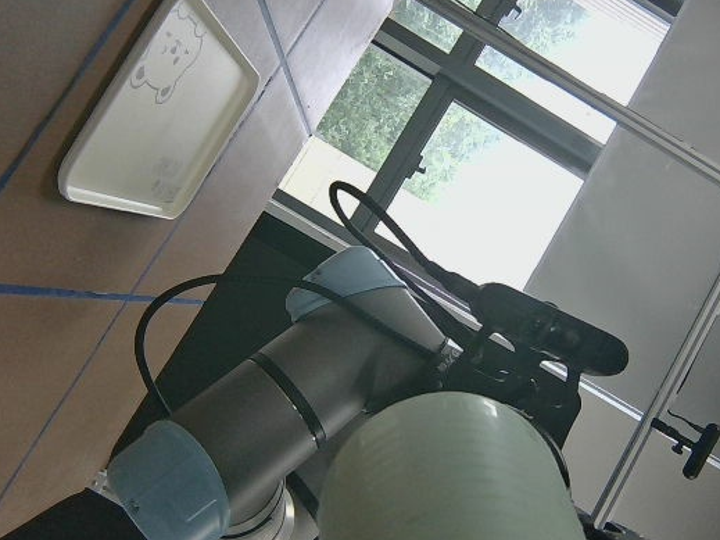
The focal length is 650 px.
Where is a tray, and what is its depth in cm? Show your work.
Position in the image: (172, 104)
Edge pixels: (110, 207), (222, 27)
Size in the image = sqrt((222 - 110)^2 + (207 - 27)^2) = 212 px
Real size ≈ 22.4 cm
Depth = focal length * real size / size in the image = 650 * 22.4 / 212 = 68.7 cm
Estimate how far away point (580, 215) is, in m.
2.710
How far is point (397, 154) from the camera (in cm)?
288.5
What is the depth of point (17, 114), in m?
0.476
